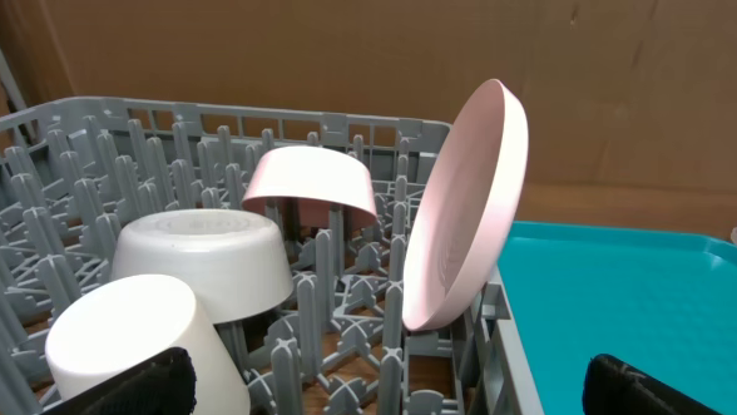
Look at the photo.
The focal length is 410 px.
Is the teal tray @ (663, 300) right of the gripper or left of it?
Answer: Right.
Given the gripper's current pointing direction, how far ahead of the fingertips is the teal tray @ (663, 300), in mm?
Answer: Still 247 millimetres.
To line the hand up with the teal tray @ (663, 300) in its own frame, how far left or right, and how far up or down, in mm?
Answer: It's 262 millimetres to the right and 162 millimetres down.
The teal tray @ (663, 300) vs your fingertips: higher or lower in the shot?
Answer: In the shot, the teal tray @ (663, 300) appears higher than the fingertips.
